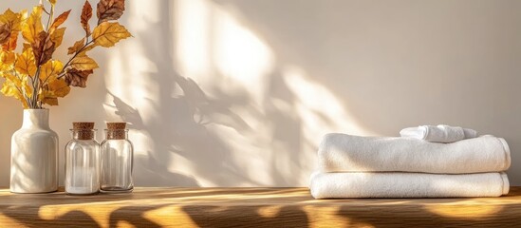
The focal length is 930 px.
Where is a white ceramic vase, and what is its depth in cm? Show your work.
Position in the image: (34, 155)
Edge pixels: (32, 192), (36, 109)
Apparent span = √((36 − 32)² + (192 − 109)²) = 83 px
True span ≈ 15.9 cm
Depth = focal length × true span / apparent span = 930 × 15.9 / 83 = 178.2 cm
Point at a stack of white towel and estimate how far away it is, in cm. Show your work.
Position in the image: (412, 165)
Edge pixels: (311, 175), (509, 161)
Apparent span = √((509 − 311)² + (175 − 161)²) = 198 px
True span ≈ 35.3 cm
Depth = focal length × true span / apparent span = 930 × 35.3 / 198 = 165.8 cm
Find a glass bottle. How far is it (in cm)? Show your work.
Position in the image: (83, 161)
Edge pixels: (82, 194), (83, 123)
Apparent span = √((83 − 82)² + (194 − 123)²) = 71 px
True span ≈ 13.4 cm
Depth = focal length × true span / apparent span = 930 × 13.4 / 71 = 175.5 cm
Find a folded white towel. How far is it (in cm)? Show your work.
Position in the image: (408, 184)
Edge pixels: (309, 186), (509, 186)
Apparent span = 509 − 309 = 200 px
True span ≈ 35.3 cm
Depth = focal length × true span / apparent span = 930 × 35.3 / 200 = 164.1 cm
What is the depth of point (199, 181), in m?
1.905
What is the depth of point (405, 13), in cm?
185.3
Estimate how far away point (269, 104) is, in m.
1.886
